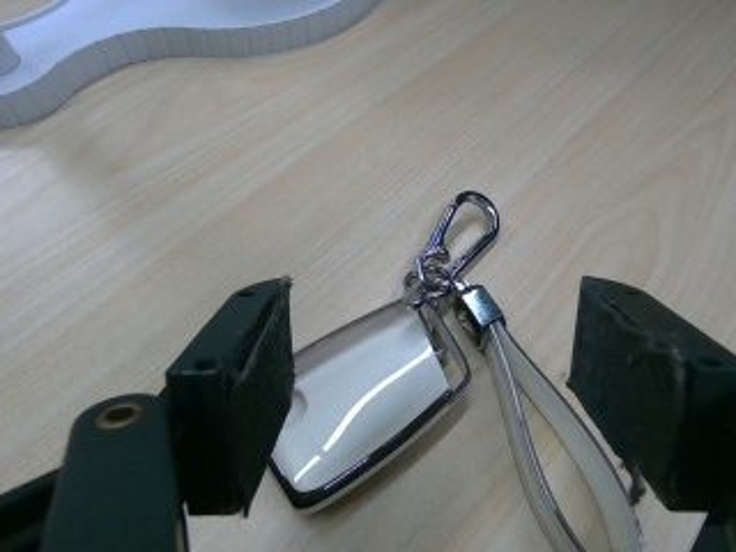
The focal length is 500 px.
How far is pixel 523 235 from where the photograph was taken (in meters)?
0.191

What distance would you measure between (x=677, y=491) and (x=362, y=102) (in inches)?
8.14

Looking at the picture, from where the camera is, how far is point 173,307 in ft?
0.581

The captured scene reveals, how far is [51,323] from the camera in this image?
0.574 ft

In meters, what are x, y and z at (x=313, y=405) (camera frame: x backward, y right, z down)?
(-0.144, -0.015, 0.037)

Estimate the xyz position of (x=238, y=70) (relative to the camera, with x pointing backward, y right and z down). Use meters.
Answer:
(-0.251, -0.064, -0.102)

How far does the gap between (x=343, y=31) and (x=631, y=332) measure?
24.2 cm

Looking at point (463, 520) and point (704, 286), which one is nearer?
point (463, 520)

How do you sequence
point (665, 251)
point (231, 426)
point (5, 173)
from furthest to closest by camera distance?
point (5, 173)
point (665, 251)
point (231, 426)

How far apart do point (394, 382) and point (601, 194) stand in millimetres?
124

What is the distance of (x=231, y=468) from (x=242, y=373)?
0.043ft

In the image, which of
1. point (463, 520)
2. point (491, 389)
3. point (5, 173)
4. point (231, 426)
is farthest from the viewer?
point (5, 173)

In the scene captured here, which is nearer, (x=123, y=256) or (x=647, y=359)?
(x=647, y=359)

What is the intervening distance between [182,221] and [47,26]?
141 mm

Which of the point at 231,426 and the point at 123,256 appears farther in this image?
the point at 123,256

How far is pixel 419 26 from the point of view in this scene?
0.271 m

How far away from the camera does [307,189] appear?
20.6 centimetres

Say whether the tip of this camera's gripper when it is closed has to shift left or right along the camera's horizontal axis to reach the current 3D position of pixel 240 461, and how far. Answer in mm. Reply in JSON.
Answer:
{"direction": "left", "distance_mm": 34}

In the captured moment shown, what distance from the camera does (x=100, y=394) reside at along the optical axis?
6.31 inches

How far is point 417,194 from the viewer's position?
204mm

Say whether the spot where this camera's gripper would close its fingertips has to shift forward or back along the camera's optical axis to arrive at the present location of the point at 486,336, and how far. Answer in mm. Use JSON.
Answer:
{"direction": "forward", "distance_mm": 44}

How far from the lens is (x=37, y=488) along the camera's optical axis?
2.50 inches

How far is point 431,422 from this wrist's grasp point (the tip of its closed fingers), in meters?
0.046

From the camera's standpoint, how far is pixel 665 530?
134mm

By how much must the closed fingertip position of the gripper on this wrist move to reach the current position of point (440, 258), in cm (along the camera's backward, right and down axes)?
(-6.5, 1.0, -1.4)

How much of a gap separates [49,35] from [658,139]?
0.290m

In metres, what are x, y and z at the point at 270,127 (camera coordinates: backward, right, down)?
(-0.227, -0.044, -0.067)
